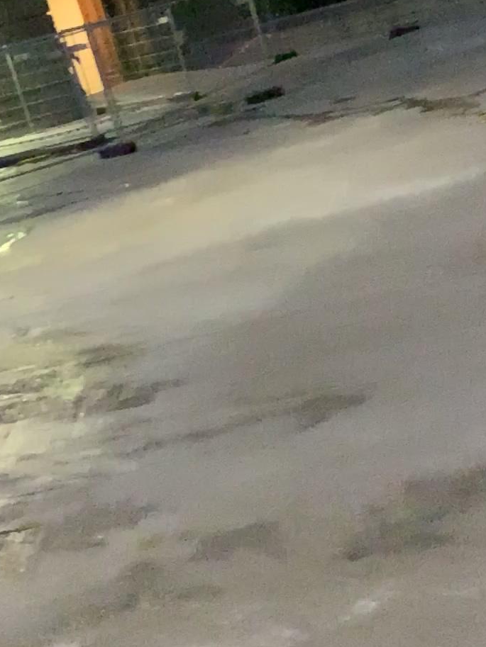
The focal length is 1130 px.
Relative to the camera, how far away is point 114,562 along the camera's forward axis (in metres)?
3.61

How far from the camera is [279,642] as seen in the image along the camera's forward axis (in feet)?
9.46

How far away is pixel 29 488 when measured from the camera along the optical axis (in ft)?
14.6

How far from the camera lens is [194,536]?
364cm

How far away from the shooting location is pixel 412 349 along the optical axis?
189 inches

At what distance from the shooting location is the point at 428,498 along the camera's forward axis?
3445 mm
